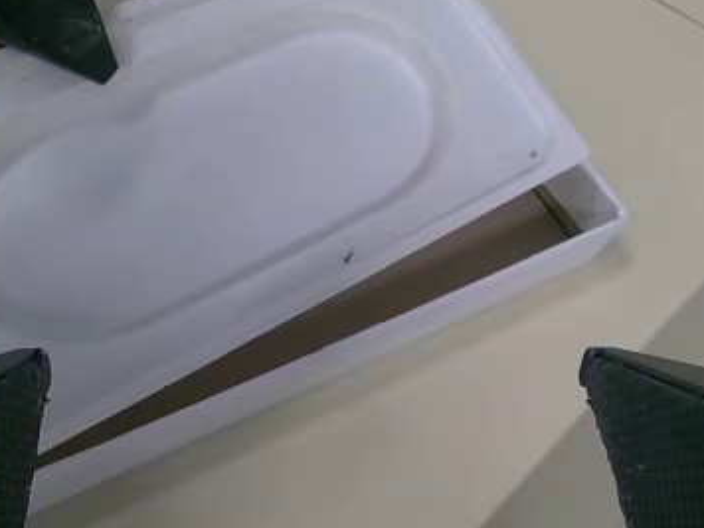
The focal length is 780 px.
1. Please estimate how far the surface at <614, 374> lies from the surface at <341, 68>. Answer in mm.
about 133 millimetres
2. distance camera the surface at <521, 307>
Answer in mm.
about 206 millimetres
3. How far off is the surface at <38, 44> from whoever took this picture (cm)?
about 16.9 centimetres
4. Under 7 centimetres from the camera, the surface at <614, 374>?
no
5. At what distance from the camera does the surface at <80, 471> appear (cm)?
about 15.8 centimetres
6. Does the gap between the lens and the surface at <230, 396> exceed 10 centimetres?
yes
